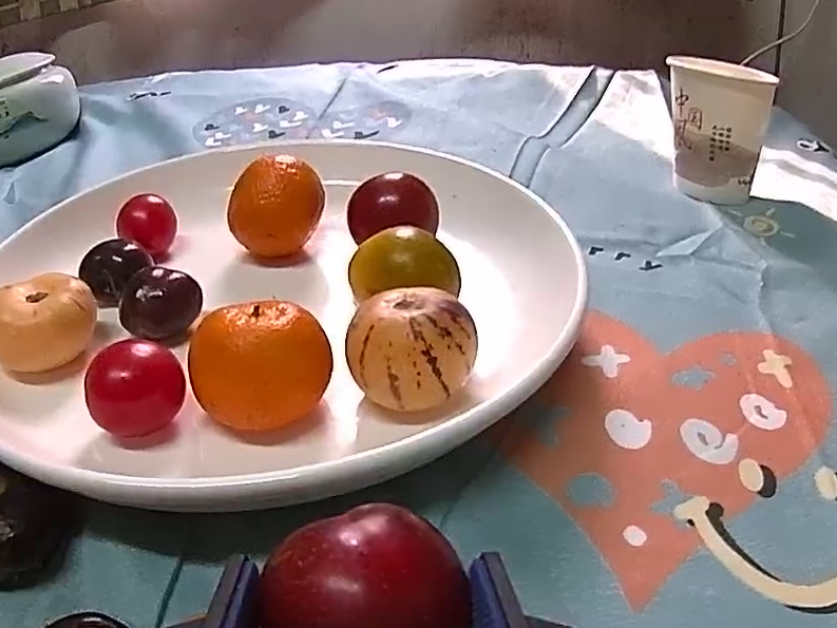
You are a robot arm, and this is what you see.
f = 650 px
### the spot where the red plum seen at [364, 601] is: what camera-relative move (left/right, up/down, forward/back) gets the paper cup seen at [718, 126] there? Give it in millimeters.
left 205 mm / down 198 mm / back 206 mm

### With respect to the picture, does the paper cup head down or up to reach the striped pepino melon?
down

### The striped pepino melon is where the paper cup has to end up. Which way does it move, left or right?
left

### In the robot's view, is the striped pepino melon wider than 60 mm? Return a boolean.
false

